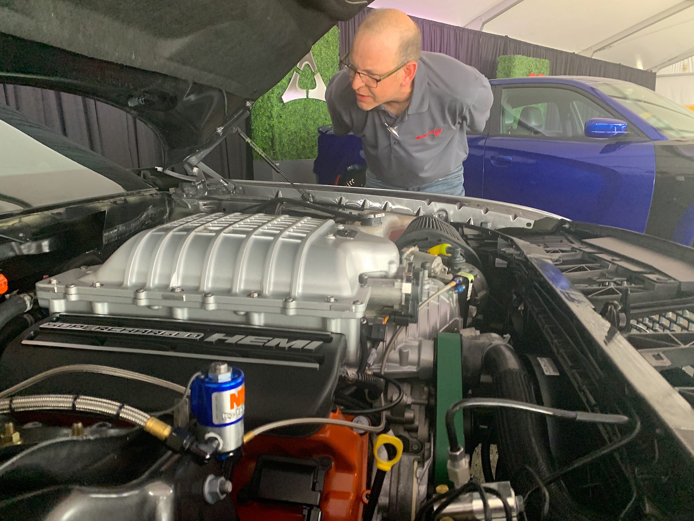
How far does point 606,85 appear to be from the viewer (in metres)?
3.15

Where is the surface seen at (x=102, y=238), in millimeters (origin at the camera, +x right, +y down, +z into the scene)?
(-601, -55, 1110)

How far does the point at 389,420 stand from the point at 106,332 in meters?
0.59

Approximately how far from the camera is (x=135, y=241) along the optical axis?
39.7 inches

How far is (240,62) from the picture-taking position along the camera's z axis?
1.24 m

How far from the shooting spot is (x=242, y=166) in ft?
18.7

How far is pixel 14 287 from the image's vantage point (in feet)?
3.31

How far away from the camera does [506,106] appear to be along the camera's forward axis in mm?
3324

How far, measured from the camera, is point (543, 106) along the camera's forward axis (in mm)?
3352

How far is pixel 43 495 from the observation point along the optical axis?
472mm

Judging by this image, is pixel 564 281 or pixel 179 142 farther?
pixel 179 142

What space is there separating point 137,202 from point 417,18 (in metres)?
6.68

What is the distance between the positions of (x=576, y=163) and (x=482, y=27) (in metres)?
6.01

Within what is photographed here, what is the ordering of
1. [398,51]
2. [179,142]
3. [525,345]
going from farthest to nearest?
[398,51] > [179,142] > [525,345]

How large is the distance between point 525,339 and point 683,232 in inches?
87.1

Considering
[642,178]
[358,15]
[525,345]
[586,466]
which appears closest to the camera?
[586,466]

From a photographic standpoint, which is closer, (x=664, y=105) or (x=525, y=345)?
(x=525, y=345)

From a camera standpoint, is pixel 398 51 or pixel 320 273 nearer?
pixel 320 273

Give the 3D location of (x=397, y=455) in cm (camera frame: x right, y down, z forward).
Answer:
(9, 34, 79)

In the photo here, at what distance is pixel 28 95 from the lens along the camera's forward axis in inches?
128

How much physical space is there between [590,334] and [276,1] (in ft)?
3.12

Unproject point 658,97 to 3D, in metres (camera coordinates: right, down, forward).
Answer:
(2.26, -1.18, 3.29)

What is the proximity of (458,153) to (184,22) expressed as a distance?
5.59 ft
